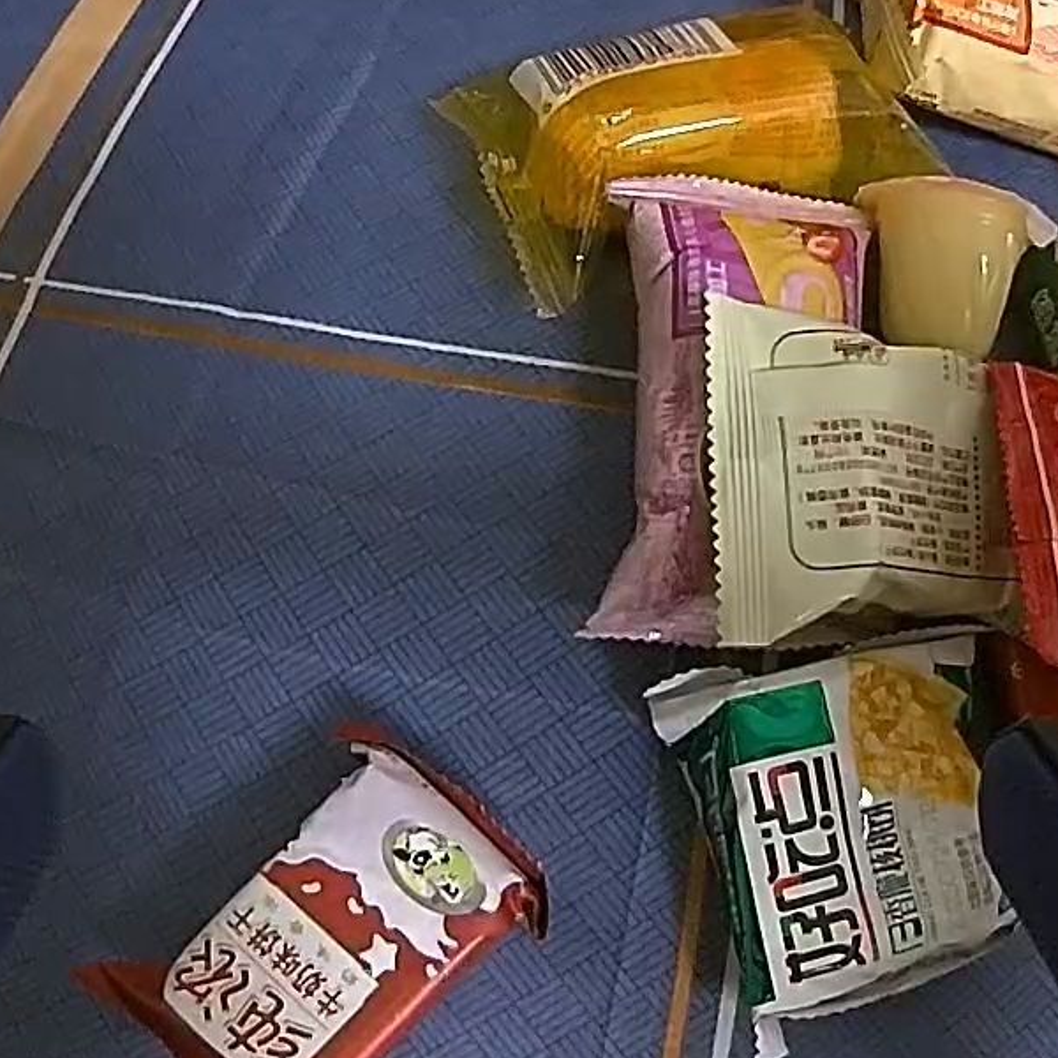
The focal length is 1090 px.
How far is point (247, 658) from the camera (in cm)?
22.7
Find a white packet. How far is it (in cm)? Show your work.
Location: (849, 455)
Edges: (854, 330), (870, 631)
Span in the image = sqrt((870 - 854)^2 + (631 - 330)^2) = 301 px
Physical span ≈ 5.7 cm
Depth = focal length * physical span / span in the image = 1090 * 5.7 / 301 = 20.6 cm
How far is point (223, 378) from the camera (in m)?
0.259
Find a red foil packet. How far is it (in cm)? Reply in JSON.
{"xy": [348, 933], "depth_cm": 17.8}
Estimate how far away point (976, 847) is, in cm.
17.5
